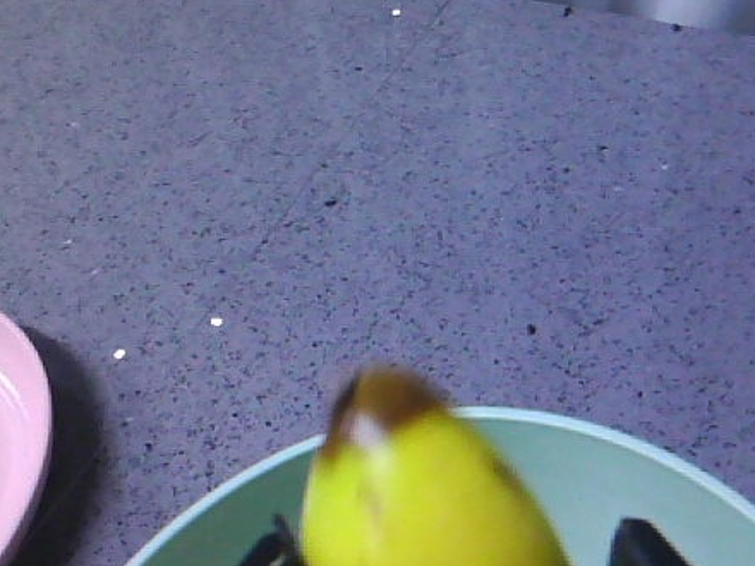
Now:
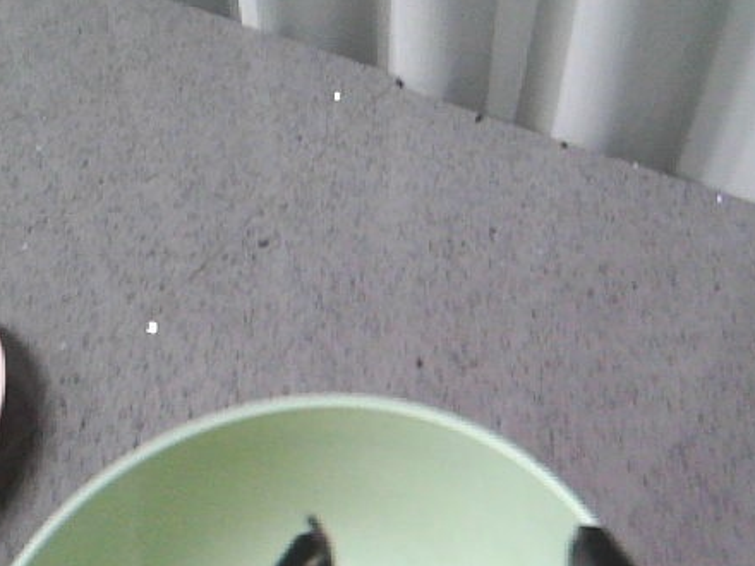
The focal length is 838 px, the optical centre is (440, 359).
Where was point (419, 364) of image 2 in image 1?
[531, 329]
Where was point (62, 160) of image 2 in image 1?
[100, 135]
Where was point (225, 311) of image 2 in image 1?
[295, 290]
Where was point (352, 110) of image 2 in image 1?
[416, 26]
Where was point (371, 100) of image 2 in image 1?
[436, 10]
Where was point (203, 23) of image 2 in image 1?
out of view
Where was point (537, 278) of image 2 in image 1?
[666, 201]
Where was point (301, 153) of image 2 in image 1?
[362, 87]
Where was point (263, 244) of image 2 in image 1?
[330, 203]
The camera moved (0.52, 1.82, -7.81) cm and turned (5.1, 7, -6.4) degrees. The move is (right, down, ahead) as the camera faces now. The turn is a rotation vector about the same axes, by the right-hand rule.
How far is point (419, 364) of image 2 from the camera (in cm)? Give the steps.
Same point in image 1: (531, 329)
Lens distortion: small
Corrected for the turn = (531, 329) rotated by (-5.1, -7, 6.4) degrees = (427, 408)
Parallax in y = 408 - 364 = 44 px
Pixels from centre = 408 - 359 = 49 px
Depth = (focal length * move down - pixels from centre * move ahead) / parallax = (838 * 1.82 - 49 * (-7.81)) / 44 = (1525.16 - (-382.69)) / 44 = 1907.85 / 44 = 43.4 cm
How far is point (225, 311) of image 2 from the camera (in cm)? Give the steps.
Same point in image 1: (295, 290)
Lens distortion: small
Corrected for the turn = (295, 290) rotated by (-5.1, -7, 6.4) degrees = (192, 342)
Parallax in x = 192 - 225 = -33 px
Pixels from centre = 192 - 440 = -248 px
Depth = (focal length * move right - pixels from centre * move ahead) / parallax = (838 * 0.52 - (-248) * (-7.81)) / (-33) = (435.76 - 1936.88) / (-33) = -1501.12 / (-33) = 45.5 cm
